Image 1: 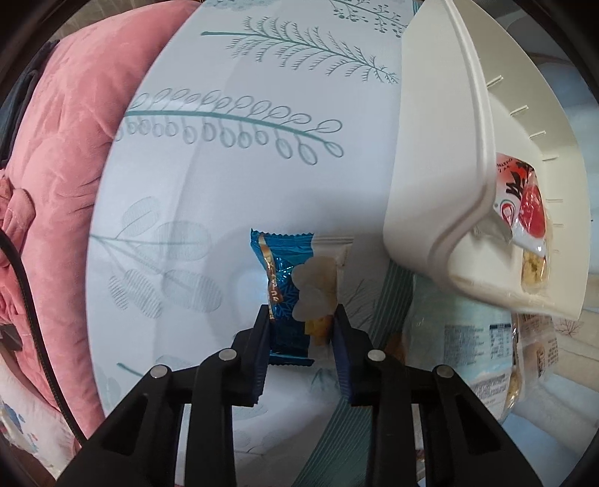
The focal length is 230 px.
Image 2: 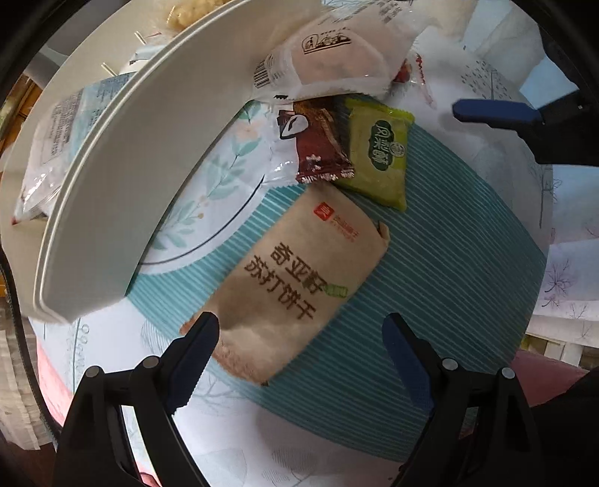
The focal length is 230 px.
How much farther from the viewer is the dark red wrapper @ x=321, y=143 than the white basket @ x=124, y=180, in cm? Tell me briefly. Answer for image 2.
By about 3.3 cm.
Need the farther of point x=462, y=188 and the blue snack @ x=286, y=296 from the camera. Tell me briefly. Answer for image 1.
The blue snack @ x=286, y=296 is further.
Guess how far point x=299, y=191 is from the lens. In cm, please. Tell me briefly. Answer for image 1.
Looks like 12.9 cm.
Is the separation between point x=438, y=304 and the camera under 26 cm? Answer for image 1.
Yes
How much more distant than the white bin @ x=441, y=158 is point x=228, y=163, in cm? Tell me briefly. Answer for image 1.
Depth difference is 4.3 cm.
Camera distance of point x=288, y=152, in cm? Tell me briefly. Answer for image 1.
About 12.6 cm from the camera.
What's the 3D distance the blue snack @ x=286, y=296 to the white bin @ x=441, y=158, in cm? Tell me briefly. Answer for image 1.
The distance is about 9.1 cm.
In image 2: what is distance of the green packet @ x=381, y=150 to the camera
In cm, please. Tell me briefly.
It's 12.3 cm away.
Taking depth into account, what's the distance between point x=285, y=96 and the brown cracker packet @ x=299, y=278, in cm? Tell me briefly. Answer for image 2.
Best guess: 10.3 cm.
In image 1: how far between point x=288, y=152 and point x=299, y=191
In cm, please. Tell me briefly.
Somewhere around 2.5 cm.
